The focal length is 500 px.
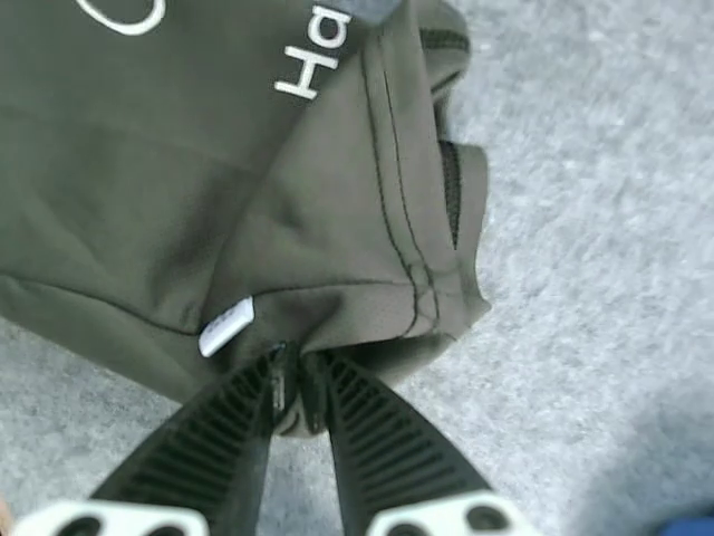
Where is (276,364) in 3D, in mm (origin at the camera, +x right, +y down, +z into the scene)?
(-21, 23, 120)

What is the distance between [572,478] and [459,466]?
0.641ft

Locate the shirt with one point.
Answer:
[167,168]

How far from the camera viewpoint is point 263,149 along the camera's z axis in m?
0.178

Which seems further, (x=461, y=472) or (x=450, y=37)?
(x=450, y=37)

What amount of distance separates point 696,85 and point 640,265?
0.252 feet

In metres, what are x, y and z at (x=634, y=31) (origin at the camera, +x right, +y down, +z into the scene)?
(0.107, -0.094, 0.201)

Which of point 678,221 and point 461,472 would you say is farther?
point 678,221

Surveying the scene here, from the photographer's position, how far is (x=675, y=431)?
242 millimetres

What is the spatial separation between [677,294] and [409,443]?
0.616ft

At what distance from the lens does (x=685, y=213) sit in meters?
0.218

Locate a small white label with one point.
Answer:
(227, 325)

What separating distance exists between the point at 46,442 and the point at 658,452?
29.8cm

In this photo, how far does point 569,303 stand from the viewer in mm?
228

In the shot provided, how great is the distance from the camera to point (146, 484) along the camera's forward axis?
81 millimetres

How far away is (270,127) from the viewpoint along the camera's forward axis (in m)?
0.177

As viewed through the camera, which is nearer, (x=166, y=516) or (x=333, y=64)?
(x=166, y=516)

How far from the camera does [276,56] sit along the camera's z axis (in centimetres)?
17.4

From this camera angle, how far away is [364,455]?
93 mm
